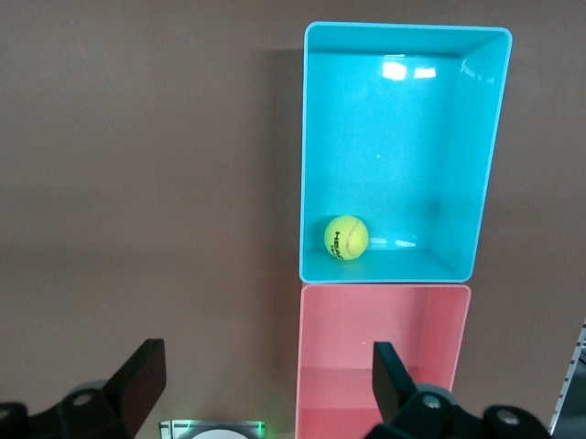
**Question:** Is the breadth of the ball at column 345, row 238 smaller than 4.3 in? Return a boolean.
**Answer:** true

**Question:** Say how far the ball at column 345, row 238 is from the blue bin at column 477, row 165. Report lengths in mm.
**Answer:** I get 204 mm.

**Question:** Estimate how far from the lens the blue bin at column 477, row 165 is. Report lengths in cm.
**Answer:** I'd estimate 46.6 cm.

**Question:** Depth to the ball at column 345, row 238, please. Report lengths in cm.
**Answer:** Maybe 52.8 cm.

